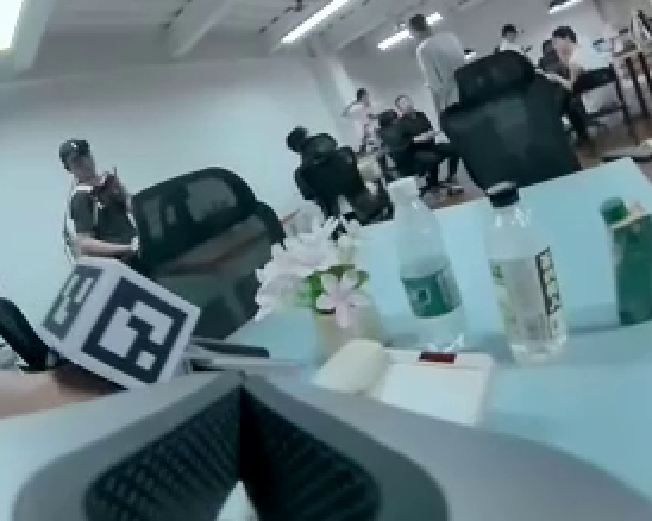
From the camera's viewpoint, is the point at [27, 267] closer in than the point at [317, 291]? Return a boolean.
False
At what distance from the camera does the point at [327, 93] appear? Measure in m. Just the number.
4.51
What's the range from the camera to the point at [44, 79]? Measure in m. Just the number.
2.10
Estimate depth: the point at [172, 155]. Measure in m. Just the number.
2.96
